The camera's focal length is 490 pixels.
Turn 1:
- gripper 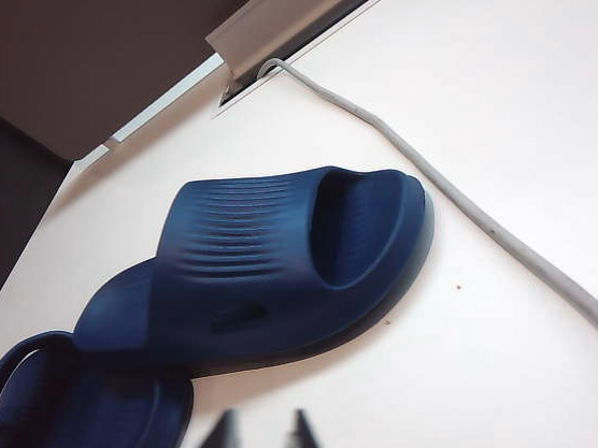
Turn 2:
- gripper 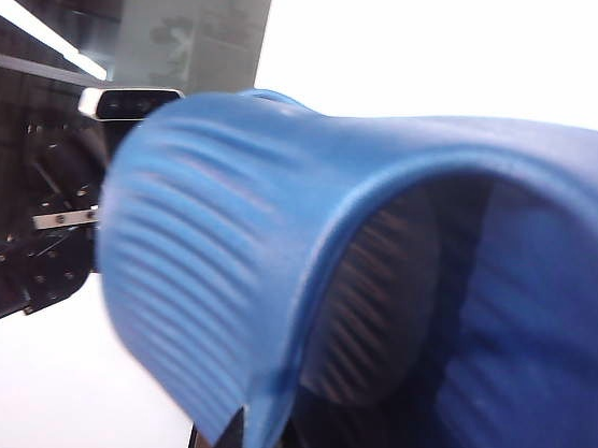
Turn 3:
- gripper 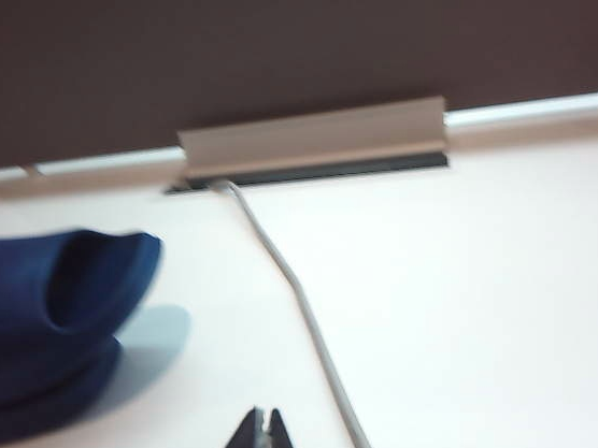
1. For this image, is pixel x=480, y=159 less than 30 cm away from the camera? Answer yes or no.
no
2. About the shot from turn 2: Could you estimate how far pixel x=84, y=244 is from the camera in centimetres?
43.7
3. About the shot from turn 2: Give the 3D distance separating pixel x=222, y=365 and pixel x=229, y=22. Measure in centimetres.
299.8
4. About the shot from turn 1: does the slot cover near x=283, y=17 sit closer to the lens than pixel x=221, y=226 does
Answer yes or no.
no
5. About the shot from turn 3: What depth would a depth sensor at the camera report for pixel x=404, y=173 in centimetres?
57.7
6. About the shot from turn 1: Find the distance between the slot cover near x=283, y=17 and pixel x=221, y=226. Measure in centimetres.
45.1
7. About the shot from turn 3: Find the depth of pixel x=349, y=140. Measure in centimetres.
66.4
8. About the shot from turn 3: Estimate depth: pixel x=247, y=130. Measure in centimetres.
69.3
